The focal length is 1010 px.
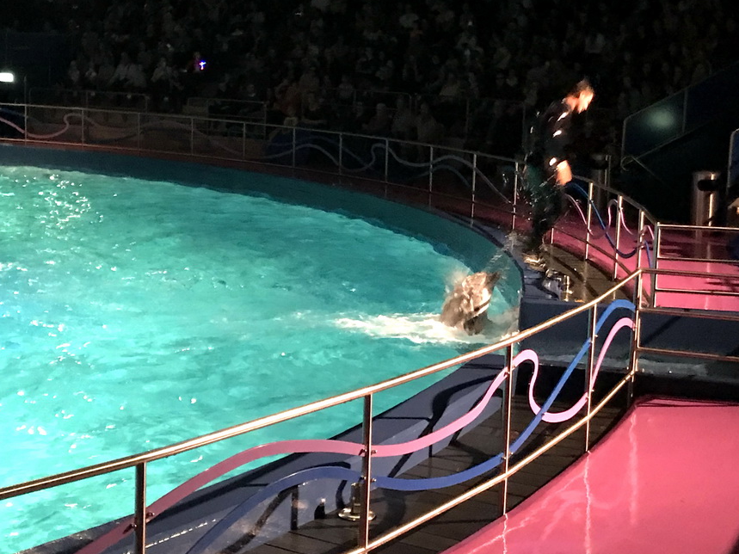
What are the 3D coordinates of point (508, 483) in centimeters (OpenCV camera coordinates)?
(70, 105, 514)

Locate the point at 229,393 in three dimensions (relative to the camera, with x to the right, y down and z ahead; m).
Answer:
(-1.07, 0.89, 7.79)

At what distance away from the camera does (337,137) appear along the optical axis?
648 inches

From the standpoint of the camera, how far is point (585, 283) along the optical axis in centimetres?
885

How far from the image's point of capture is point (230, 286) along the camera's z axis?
1073 cm

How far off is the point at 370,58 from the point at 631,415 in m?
13.0

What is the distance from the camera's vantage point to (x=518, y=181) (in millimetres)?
11614

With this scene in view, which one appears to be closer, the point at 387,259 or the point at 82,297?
the point at 82,297

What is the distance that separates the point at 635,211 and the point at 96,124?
1053cm

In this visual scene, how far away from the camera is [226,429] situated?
3.04 metres

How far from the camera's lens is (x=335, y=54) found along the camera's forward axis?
61.0ft

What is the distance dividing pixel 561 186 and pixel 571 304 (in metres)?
1.81

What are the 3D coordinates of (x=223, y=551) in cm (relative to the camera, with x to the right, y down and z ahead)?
(-61, 115, 428)

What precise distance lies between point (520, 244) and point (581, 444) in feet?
16.2

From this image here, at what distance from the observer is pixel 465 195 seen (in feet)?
46.3

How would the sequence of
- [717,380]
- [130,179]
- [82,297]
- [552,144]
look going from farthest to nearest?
[130,179] → [82,297] → [552,144] → [717,380]

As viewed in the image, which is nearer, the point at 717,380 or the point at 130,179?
the point at 717,380

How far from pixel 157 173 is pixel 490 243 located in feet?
25.5

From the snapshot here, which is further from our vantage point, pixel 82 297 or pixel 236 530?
pixel 82 297

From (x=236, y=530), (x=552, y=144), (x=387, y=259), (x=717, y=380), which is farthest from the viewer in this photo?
(x=387, y=259)

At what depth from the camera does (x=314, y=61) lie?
60.6ft

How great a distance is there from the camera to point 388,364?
327 inches

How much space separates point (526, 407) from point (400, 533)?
7.80ft
